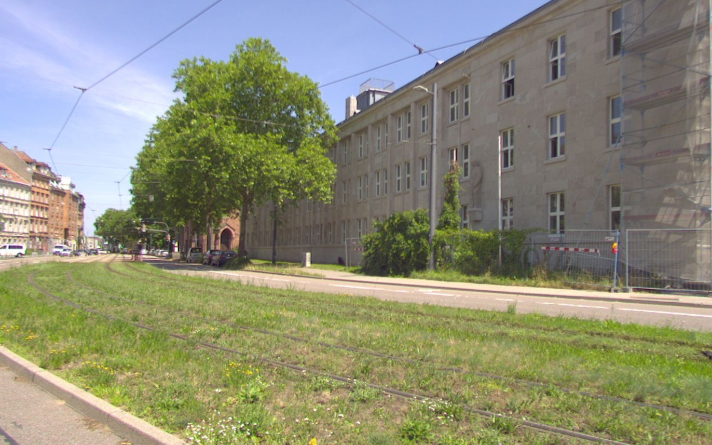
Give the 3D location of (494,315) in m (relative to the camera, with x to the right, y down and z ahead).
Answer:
(2.96, 1.94, 11.10)

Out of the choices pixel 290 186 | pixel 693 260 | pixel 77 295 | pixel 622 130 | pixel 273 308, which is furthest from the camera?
pixel 290 186

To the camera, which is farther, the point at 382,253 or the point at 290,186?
the point at 290,186

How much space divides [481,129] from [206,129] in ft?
60.2

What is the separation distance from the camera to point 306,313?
10.9 meters

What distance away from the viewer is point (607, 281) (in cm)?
1757

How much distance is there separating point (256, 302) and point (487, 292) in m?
9.01

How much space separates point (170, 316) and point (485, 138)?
71.0 feet

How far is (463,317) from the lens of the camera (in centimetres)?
1112

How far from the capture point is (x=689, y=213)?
16.5 metres

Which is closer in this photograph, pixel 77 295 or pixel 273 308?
pixel 273 308

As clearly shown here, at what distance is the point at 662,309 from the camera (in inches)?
536

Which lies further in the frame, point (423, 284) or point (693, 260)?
point (423, 284)

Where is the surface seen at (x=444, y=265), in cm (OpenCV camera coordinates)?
(413, 194, 2430)

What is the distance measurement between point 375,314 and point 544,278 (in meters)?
10.3

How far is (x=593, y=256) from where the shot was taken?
1892 cm

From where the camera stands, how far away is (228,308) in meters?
12.0

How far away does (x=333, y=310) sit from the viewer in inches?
449

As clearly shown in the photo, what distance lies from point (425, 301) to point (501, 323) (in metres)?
4.85

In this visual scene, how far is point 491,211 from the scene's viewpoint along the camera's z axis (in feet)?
90.1

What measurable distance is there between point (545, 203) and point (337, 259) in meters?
24.7

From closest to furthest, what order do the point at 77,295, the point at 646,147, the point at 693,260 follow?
the point at 77,295
the point at 693,260
the point at 646,147

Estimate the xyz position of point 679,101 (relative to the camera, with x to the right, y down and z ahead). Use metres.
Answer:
(11.34, -4.11, 18.60)
